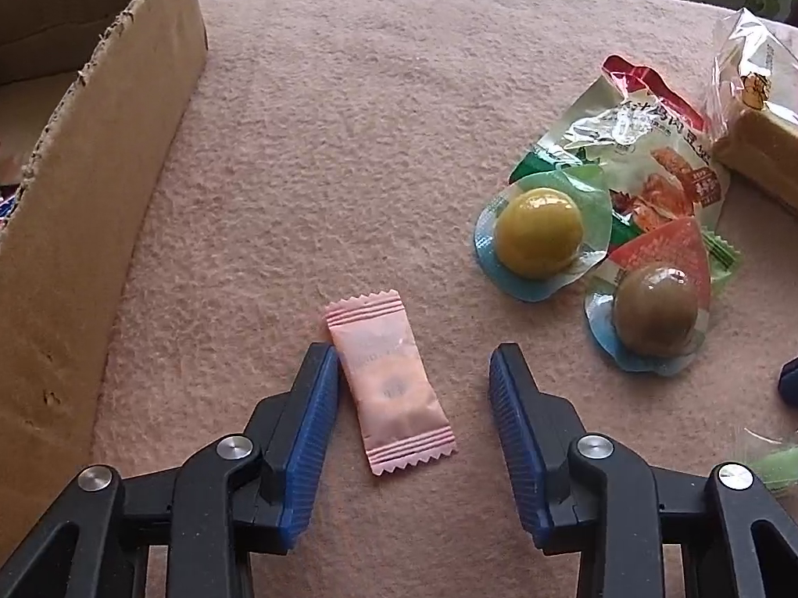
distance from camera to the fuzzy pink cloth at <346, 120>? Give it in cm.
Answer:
17.2 cm
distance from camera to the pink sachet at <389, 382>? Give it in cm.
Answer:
11.6 cm
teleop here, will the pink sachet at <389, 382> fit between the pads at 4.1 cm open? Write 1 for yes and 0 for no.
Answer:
1
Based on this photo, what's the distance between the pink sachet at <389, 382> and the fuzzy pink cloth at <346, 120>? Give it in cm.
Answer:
9.8 cm
